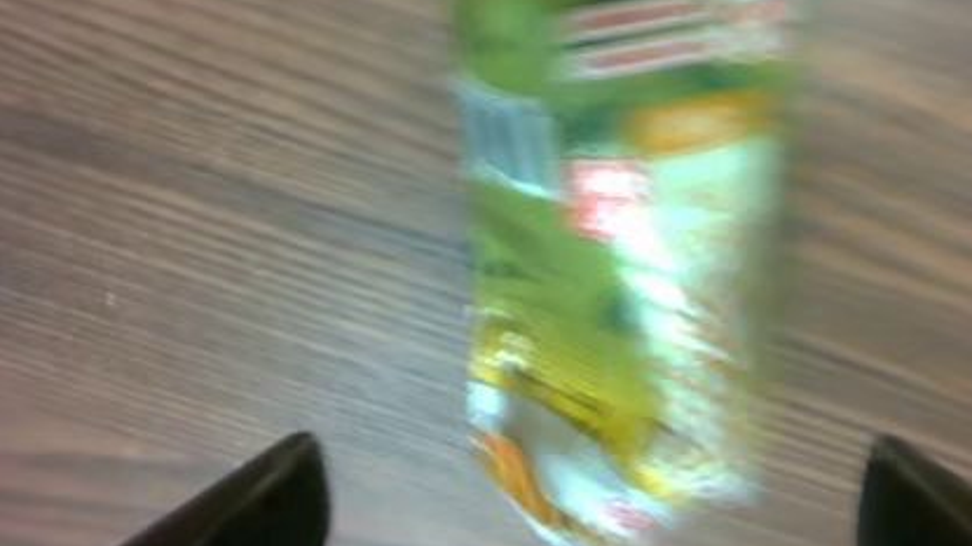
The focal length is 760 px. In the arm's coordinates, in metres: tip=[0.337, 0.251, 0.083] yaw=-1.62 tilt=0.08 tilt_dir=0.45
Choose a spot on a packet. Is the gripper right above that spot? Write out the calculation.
Packet: pixel (626, 1)
Where the gripper would land: (600, 308)
Error right in the image ~ 0.003 m
Error up in the image ~ 0.054 m
Image right, in the arm's axes = (cos(yaw), sin(yaw)) = (cos(-1.62), sin(-1.62)) = (-0.049, -0.999)
Image up, in the arm's axes = (-sin(yaw), cos(yaw)) = (0.999, -0.049)
Move = error right * image right + error up * image up = 0.003 * (-0.049, -0.999) + 0.054 * (0.999, -0.049) = (0.054, -0.006) m
Target = tip + move = (0.337, 0.251) + (0.054, -0.006) = (0.391, 0.245) m
Length of the move = sqrt(0.054**2 + (-0.006)**2) = 0.054 m
Lined up (within 0.02 m)? 0.054 >= 0.02, so no
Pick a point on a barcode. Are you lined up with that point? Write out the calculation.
Barcode: pixel (507, 120)
Where the gripper would land: (600, 308)
Error right in the image ~ -0.017 m
Error up in the image ~ 0.033 m
Image right, in the arm's axes = (cos(yaw), sin(yaw)) = (cos(-1.62), sin(-1.62)) = (-0.049, -0.999)
Image up, in the arm's axes = (-sin(yaw), cos(yaw)) = (0.999, -0.049)
Move = error right * image right + error up * image up = -0.017 * (-0.049, -0.999) + 0.033 * (0.999, -0.049) = (0.034, 0.015) m
Target = tip + move = (0.337, 0.251) + (0.034, 0.015) = (0.371, 0.266) m
Length of the move = sqrt(0.034**2 + 0.015**2) = 0.037 m
Lined up (within 0.02 m)? 0.037 >= 0.02, so no
